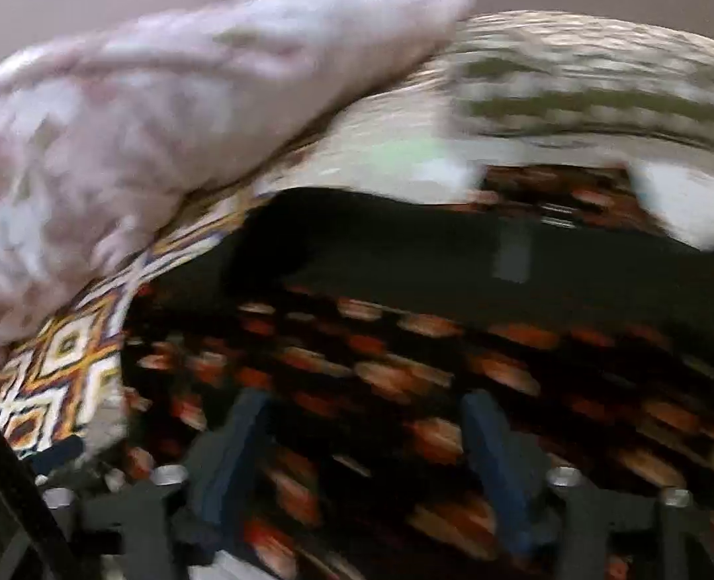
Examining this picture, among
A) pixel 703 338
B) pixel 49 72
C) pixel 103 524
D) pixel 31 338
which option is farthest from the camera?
pixel 31 338

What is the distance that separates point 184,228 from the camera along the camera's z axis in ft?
1.562

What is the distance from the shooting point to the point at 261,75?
16.59 inches

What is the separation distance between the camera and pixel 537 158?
1.333ft

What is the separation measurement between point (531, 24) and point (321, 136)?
74.4cm

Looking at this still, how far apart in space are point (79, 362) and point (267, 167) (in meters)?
0.351

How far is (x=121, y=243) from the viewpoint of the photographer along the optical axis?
1.398 feet

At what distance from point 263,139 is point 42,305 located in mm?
348

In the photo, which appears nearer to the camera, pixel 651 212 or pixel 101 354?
pixel 651 212

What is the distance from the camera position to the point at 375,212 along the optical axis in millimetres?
330

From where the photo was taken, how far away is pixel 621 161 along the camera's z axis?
0.370 metres

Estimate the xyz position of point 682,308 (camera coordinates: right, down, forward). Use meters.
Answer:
(0.195, 0.011, 0.186)

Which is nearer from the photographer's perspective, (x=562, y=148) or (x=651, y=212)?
(x=651, y=212)

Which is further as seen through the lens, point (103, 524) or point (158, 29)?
point (158, 29)

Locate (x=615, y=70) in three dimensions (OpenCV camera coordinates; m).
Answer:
(0.305, -0.261, 0.359)

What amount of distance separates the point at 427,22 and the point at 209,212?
0.595 meters

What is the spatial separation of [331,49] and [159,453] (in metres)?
0.518

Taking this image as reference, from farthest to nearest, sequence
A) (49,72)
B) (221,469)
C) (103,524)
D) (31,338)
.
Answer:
(31,338), (49,72), (221,469), (103,524)

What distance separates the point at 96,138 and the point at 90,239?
0.119 metres

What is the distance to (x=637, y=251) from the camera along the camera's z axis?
0.788 feet

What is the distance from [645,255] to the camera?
0.234 meters

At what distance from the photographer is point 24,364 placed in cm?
38.0

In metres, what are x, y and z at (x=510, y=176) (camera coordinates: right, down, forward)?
(0.140, -0.104, 0.344)
